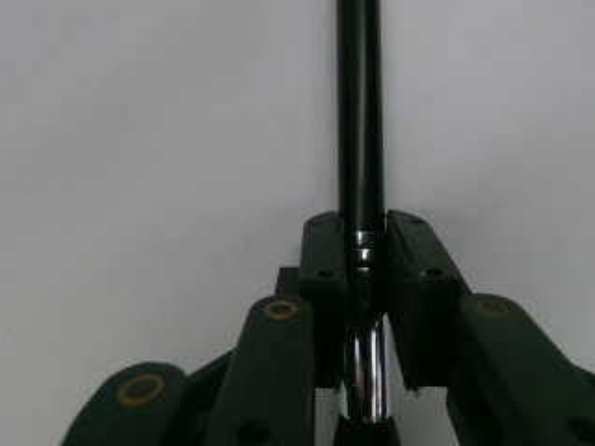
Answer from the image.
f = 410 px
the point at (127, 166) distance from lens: 5 inches
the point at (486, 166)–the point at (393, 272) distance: 2 inches
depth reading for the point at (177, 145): 5 inches
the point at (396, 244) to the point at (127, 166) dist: 3 inches
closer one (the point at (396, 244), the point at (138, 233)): the point at (396, 244)
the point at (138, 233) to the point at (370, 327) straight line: 3 inches
